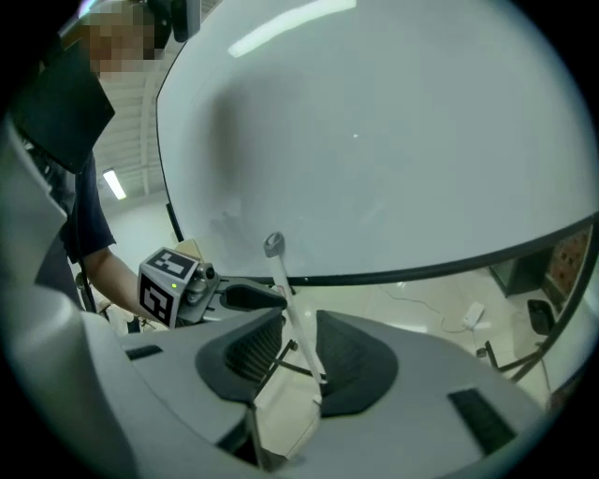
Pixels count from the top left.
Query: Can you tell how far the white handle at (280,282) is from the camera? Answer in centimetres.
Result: Approximately 22 centimetres
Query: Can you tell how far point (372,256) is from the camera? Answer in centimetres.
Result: Approximately 15 centimetres
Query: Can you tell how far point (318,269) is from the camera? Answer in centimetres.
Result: Approximately 19 centimetres
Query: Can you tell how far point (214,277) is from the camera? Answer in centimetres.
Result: Approximately 18 centimetres
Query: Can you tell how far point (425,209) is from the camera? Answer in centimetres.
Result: Approximately 11 centimetres
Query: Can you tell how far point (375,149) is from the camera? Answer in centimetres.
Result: Approximately 11 centimetres
